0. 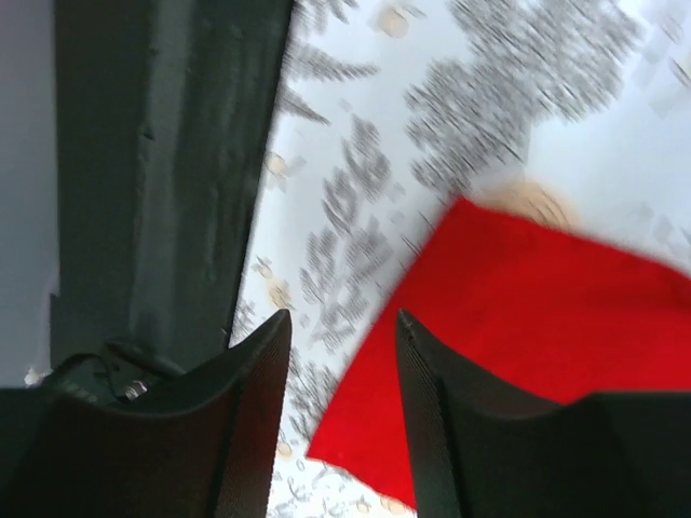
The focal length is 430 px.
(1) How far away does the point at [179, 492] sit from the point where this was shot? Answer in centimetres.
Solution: 6.1 cm
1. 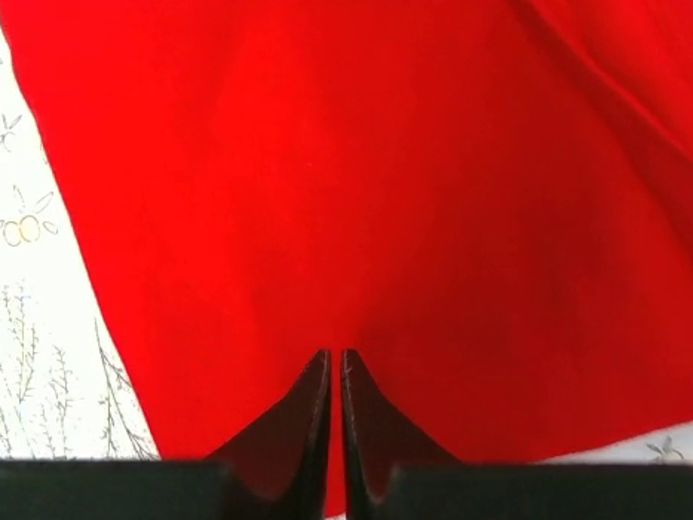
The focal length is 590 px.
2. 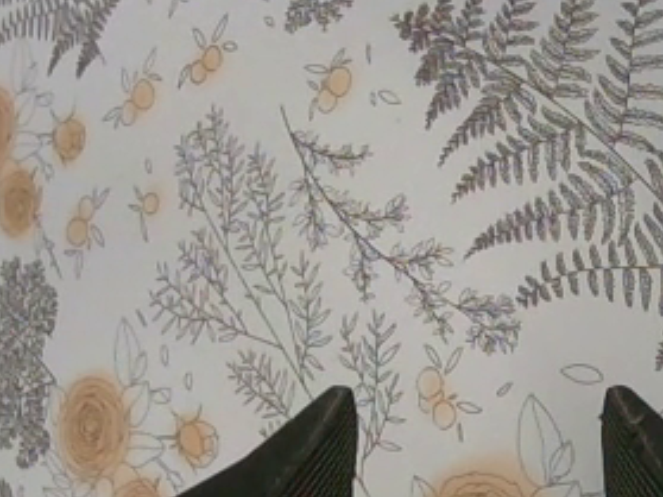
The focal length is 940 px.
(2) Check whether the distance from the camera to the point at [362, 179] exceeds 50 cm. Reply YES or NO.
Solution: NO
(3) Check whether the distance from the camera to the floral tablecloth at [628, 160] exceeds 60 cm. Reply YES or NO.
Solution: NO
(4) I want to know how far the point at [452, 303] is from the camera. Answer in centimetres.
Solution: 27.7 cm
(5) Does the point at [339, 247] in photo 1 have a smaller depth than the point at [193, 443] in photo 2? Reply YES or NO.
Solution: YES
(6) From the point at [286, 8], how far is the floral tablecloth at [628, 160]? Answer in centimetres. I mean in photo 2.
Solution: 14.1 cm
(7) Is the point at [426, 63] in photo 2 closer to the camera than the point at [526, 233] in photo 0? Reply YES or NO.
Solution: NO
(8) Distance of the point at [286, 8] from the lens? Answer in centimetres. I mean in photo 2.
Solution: 33.3 cm
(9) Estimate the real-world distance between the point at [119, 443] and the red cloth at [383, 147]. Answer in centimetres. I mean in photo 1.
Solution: 13.9 cm
